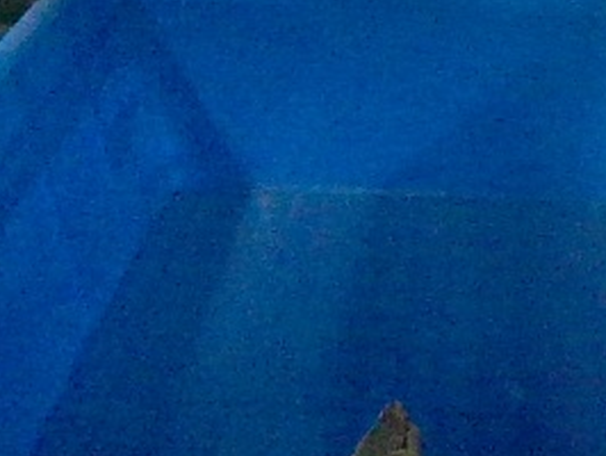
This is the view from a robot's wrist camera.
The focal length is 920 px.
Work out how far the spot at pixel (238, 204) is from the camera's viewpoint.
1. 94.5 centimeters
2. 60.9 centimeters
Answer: 2
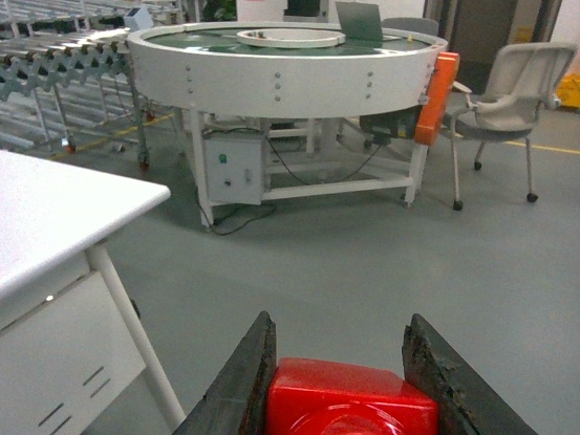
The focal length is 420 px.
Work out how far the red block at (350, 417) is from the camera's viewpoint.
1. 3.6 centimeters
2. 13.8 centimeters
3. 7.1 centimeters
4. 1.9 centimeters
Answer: 3
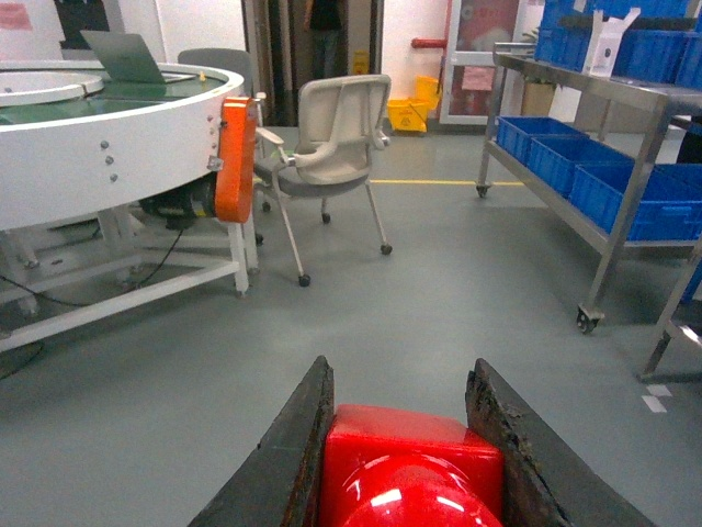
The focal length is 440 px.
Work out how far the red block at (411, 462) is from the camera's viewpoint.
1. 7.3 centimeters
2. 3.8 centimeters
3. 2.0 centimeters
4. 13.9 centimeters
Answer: 1
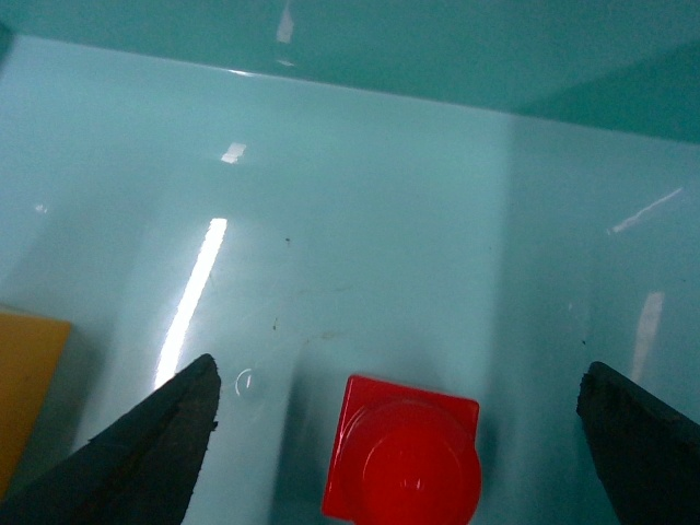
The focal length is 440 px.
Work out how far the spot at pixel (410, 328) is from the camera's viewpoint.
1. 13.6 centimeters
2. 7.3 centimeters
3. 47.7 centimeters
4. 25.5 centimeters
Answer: 1
